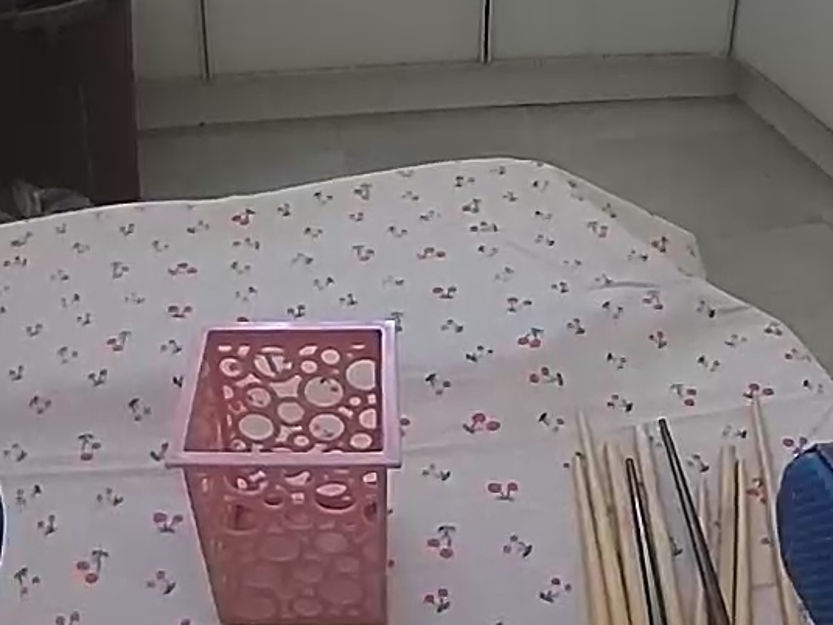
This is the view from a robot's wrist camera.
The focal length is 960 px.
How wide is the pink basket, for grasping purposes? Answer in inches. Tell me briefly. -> 2.7 inches, roughly.
